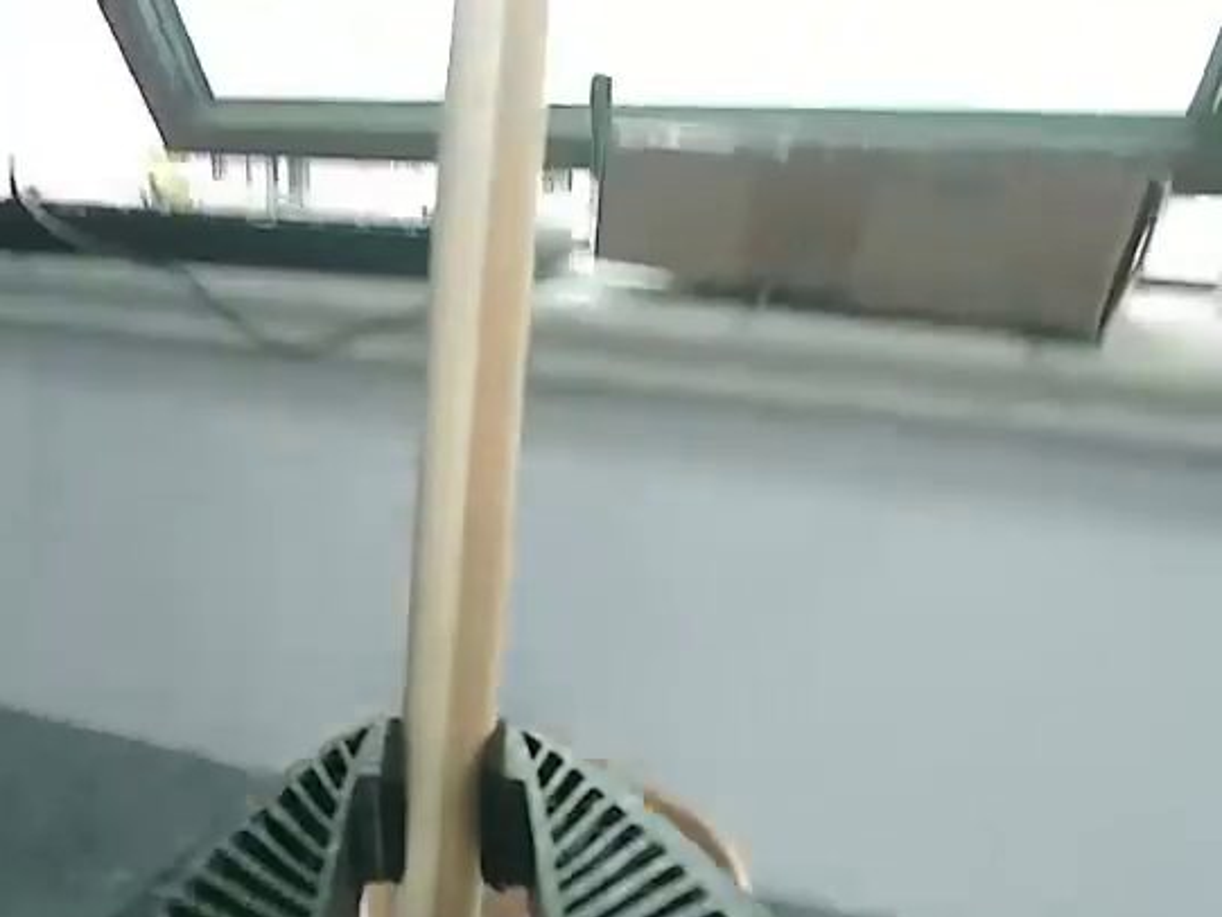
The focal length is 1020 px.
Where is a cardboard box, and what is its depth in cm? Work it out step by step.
Position in the image: (988, 238)
Edge pixels: (602, 206), (1140, 250)
Size in the image = √((1140 - 602)² + (250 - 206)²) = 540 px
Real size ≈ 18.0 cm
Depth = focal length × real size / size in the image = 1020 × 18.0 / 540 = 34.0 cm
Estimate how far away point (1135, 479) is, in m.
0.358
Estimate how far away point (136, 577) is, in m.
0.530
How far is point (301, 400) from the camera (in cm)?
46.4
